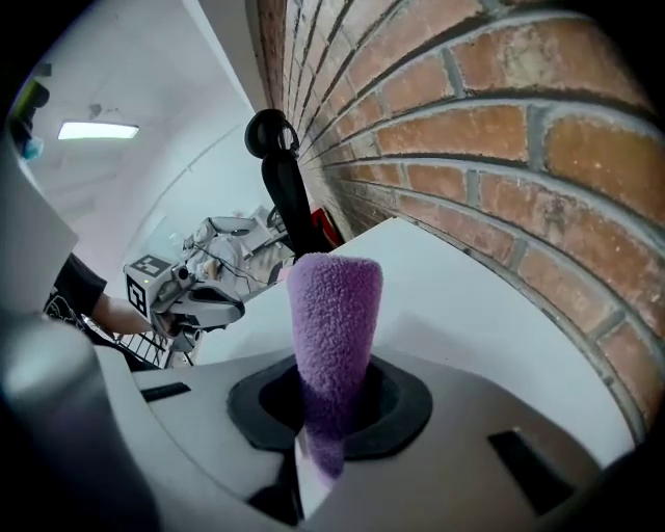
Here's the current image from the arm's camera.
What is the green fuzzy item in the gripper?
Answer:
The fuzzy item is purple, not green, and it looks like a folded cloth.
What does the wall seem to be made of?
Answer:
The wall seems to be made of bricks with grey mortar.
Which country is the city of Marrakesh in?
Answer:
Morocco
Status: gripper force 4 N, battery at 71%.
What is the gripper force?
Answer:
The gripper force is 4 N.
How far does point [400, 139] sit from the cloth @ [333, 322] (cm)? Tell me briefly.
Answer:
The straight-line distance between the cloth @ [333, 322] and point [400, 139] is 26.0 centimeters.
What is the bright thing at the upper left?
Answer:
It is a lit rectangular ceiling light.
